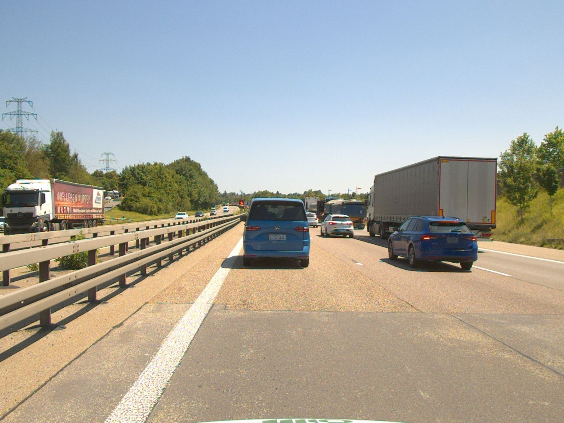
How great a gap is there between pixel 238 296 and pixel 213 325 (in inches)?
110

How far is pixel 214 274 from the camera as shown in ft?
45.2

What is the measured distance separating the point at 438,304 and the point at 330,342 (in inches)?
143

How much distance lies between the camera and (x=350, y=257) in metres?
19.9

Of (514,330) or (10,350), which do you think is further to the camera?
(514,330)

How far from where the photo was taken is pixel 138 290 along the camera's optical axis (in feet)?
35.6

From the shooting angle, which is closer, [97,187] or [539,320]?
[539,320]

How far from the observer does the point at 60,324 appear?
25.2 ft

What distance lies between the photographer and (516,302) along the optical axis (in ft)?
33.3

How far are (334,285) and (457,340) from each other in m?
5.18

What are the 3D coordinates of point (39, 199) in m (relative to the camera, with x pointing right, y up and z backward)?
(-18.07, 0.86, -42.28)

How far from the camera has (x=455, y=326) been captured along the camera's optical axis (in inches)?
307

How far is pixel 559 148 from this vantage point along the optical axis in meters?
72.4

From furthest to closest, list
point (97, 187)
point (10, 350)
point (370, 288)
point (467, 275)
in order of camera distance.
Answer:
point (97, 187) → point (467, 275) → point (370, 288) → point (10, 350)

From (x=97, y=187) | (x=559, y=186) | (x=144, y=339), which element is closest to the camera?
(x=144, y=339)

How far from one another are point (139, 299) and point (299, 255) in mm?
6138

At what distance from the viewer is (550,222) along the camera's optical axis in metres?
39.5

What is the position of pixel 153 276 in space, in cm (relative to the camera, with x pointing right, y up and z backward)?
(-295, -142, -1306)

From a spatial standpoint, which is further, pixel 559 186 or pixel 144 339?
pixel 559 186

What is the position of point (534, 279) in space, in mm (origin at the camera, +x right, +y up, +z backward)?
(6222, -1584, -14098)

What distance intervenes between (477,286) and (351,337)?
6.16 meters

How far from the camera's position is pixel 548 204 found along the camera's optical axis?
45.9 metres

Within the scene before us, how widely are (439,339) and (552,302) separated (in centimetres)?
431
